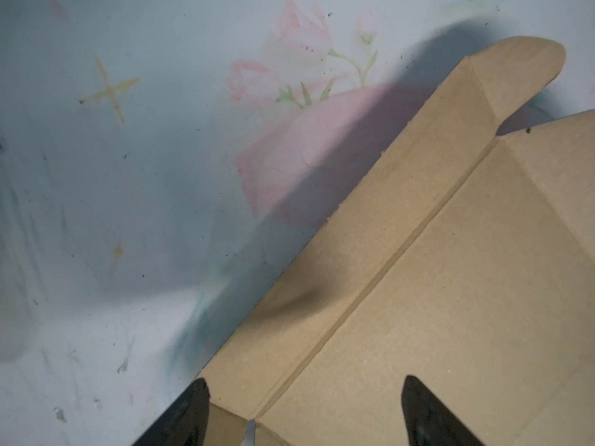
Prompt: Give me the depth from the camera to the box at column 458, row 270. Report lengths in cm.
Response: 13.8

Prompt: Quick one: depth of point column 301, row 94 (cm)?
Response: 13.9

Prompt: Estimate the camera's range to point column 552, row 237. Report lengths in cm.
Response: 14.4

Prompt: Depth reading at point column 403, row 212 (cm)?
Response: 12.7

